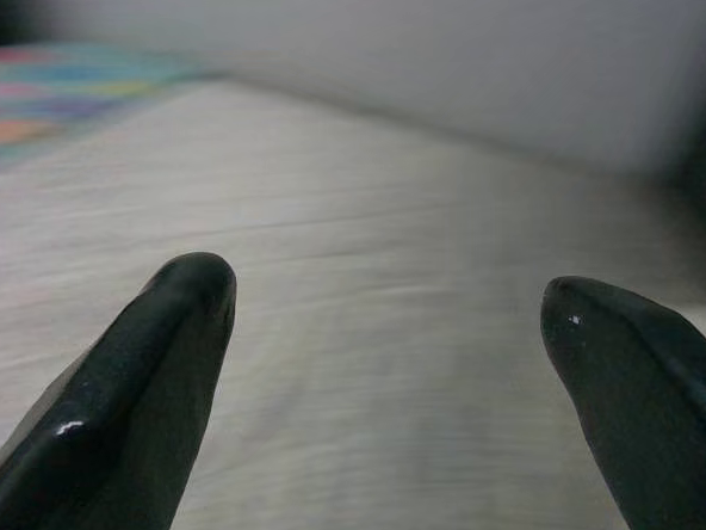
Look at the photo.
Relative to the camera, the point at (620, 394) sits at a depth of 8 cm.
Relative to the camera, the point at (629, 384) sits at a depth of 7 cm.
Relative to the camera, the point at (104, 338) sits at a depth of 7 cm.
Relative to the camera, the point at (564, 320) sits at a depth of 9 cm.
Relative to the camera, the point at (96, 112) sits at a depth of 104 cm.
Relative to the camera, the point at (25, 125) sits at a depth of 96 cm.
